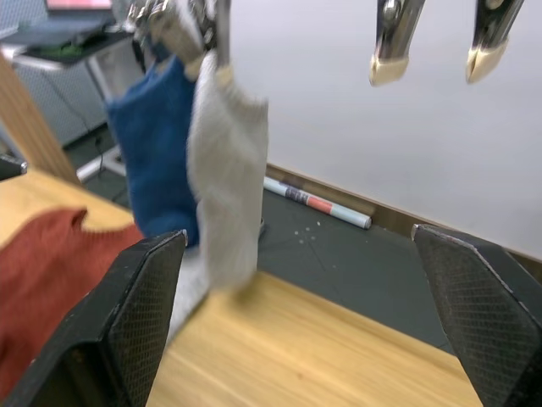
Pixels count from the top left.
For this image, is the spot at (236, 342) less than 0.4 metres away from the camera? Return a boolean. true
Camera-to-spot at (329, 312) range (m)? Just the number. 0.279
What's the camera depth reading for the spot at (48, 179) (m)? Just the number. 0.447
